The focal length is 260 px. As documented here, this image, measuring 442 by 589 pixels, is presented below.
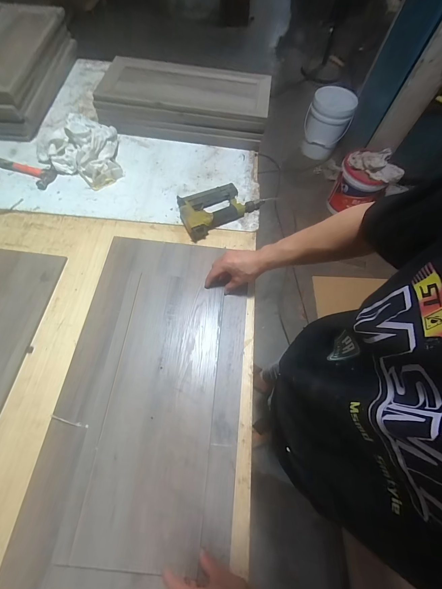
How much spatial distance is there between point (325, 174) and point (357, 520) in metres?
2.402

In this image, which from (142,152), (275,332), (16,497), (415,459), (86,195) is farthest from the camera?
(275,332)

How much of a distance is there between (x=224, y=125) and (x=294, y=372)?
2.637 feet

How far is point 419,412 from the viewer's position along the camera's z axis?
0.713ft

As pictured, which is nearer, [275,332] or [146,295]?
[146,295]

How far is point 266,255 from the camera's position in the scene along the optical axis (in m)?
0.547

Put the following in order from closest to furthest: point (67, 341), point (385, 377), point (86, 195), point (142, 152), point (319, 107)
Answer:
point (385, 377)
point (67, 341)
point (86, 195)
point (142, 152)
point (319, 107)

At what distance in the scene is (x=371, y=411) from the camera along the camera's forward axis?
0.829 ft

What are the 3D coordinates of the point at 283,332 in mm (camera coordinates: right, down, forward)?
(359, 217, 1485)

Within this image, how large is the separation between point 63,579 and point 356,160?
6.875 ft

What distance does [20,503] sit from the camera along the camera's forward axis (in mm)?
444

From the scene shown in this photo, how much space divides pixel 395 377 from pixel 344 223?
26.6 centimetres

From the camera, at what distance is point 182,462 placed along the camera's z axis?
474 millimetres

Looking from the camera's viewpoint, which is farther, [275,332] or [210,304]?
[275,332]

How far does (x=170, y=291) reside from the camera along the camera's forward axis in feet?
2.047

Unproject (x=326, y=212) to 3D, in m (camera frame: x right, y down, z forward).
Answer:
(0.838, -0.646, 2.052)

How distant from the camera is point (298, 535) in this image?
1.136 metres

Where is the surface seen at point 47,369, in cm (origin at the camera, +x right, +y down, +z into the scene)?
(-36.9, 15.9, 55.2)

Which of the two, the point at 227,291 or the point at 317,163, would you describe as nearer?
the point at 227,291

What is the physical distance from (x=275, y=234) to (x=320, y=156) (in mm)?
879

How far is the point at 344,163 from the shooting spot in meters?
1.662

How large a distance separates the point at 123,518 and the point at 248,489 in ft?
0.722

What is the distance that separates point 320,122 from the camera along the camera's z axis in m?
2.048
